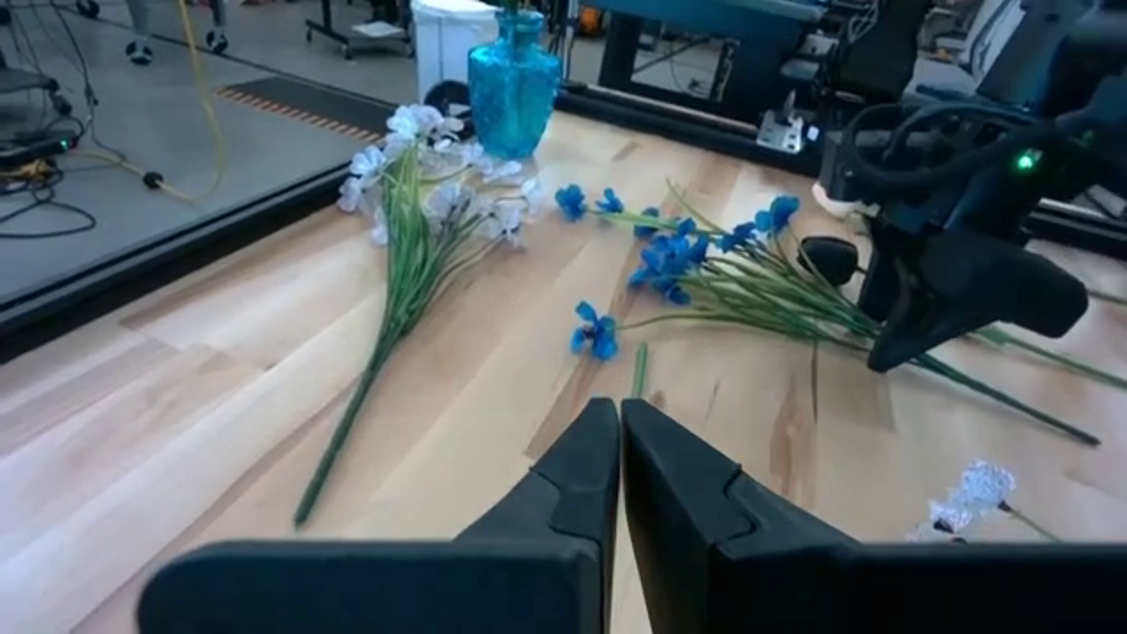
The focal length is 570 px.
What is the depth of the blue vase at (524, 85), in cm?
53.8
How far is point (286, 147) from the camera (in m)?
2.658
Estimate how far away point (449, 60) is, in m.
3.039
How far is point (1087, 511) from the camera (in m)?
0.285
